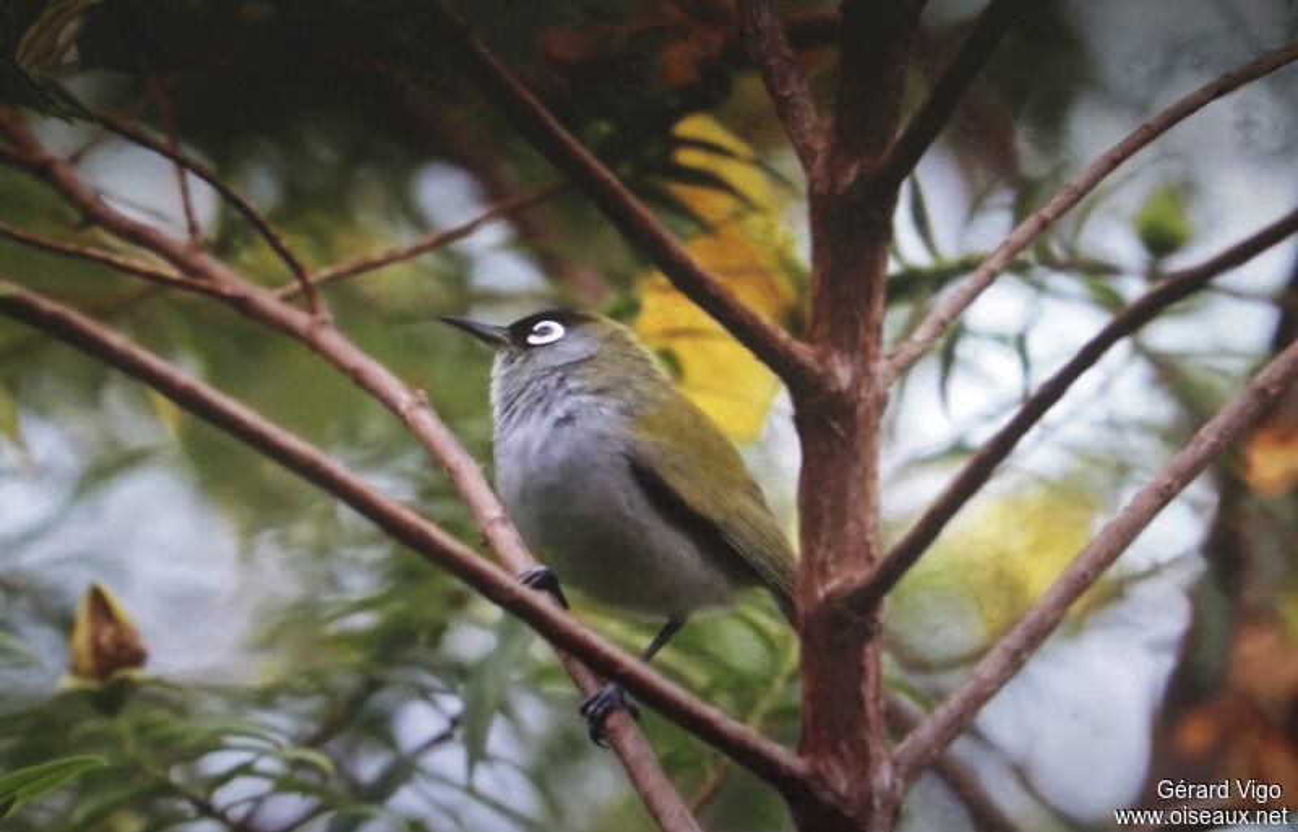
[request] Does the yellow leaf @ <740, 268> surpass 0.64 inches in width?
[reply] Yes.
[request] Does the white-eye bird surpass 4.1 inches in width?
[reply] No.
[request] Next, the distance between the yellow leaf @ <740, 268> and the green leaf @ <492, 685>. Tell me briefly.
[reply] About 3.9 inches apart.
